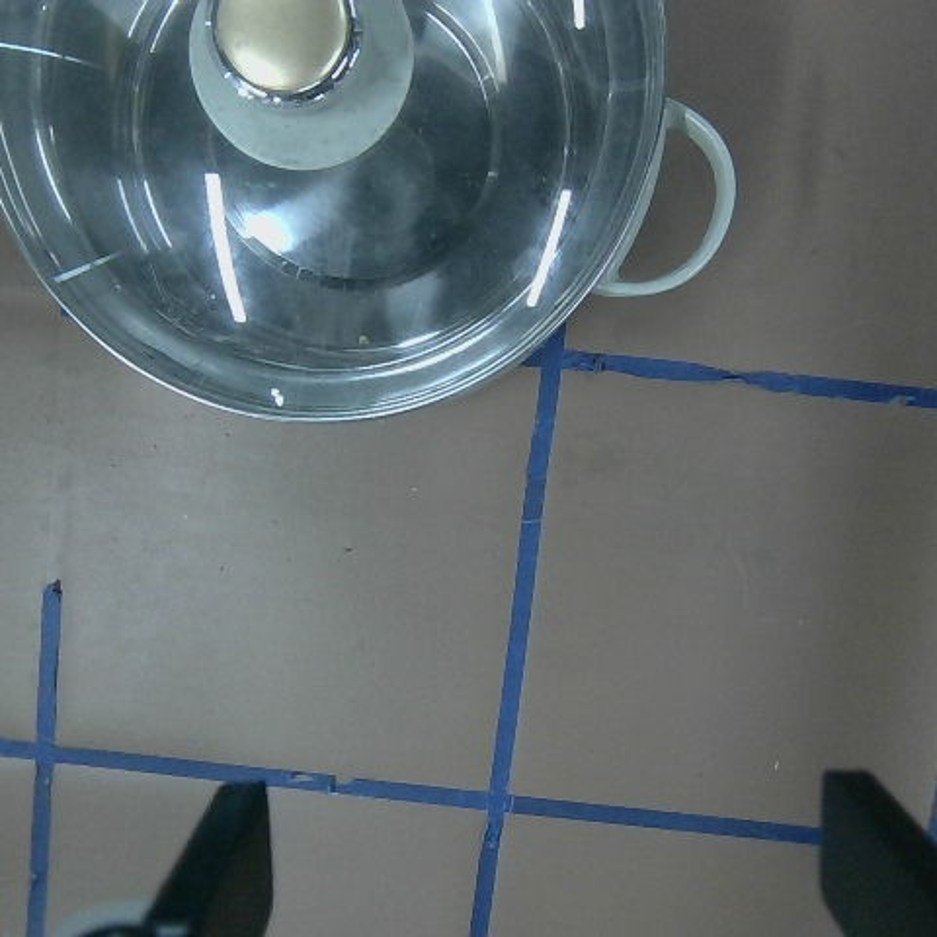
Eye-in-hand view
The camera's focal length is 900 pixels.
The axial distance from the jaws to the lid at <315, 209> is 271 millimetres.
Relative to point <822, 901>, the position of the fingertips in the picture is higher.
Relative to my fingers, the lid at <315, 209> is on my left.
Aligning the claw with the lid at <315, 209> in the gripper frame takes 85 millimetres to the left and 153 millimetres up.
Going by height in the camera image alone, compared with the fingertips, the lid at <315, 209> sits higher.
